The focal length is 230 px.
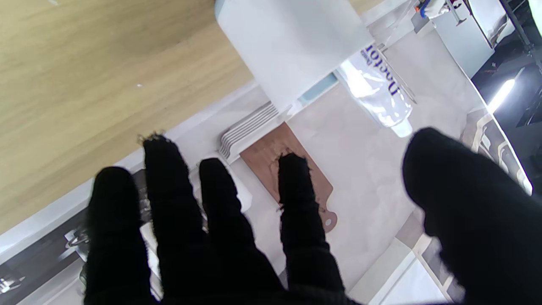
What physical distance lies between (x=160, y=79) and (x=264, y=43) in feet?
0.472

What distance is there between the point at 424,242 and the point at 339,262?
1.009ft

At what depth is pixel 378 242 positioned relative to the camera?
0.679 metres

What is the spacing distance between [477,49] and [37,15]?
3.698 metres

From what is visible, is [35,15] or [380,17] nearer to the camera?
[35,15]

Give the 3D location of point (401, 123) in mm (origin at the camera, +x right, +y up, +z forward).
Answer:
(137, 32, 229)

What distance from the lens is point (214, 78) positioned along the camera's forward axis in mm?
388

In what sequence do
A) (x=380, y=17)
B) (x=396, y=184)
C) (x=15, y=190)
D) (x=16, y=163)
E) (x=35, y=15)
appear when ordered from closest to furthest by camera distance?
(x=35, y=15), (x=16, y=163), (x=15, y=190), (x=396, y=184), (x=380, y=17)

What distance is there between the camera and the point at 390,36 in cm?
92.4

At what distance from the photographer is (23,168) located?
0.240 meters

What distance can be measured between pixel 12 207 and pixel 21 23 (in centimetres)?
31.8

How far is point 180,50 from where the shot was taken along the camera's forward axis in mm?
243

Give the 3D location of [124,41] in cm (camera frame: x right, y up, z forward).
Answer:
(-10.8, 9.0, 17.9)

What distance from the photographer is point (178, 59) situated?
25.6cm

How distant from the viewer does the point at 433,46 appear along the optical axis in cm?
101.9

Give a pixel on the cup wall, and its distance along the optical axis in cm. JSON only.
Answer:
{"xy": [291, 46], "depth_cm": 17.8}

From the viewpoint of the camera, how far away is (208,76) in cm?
36.5

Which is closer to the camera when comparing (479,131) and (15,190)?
(15,190)

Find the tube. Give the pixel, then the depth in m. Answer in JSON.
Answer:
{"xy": [377, 91], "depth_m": 0.212}
